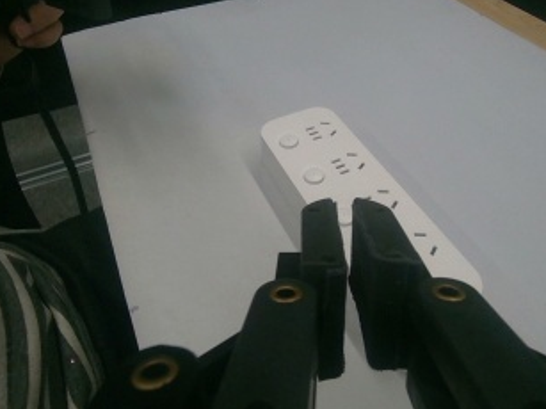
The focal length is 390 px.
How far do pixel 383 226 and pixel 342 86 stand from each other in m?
0.353

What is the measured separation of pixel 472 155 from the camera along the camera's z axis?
1.087 feet

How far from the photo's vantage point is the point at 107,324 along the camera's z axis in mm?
308

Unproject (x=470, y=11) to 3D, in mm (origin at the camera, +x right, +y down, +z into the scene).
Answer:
(268, -262, 504)

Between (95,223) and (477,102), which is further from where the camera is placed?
(95,223)

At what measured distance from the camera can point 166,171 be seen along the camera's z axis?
0.336 metres

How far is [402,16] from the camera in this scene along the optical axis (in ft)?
1.643

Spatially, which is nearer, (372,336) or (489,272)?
(372,336)

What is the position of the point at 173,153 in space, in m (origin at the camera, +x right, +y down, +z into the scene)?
(-0.087, -0.045, 0.350)

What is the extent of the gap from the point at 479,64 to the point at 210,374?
0.473 meters

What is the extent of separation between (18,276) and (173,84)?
23.2 centimetres

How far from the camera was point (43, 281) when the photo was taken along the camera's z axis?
1.046ft

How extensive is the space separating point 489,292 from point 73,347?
286 millimetres

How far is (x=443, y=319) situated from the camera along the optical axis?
58 millimetres

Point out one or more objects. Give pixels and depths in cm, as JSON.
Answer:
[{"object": "strip", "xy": [324, 157], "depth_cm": 29.3}]

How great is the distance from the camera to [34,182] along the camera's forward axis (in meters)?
1.314

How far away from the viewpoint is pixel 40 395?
24.6 cm

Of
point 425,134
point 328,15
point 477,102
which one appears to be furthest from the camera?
point 328,15
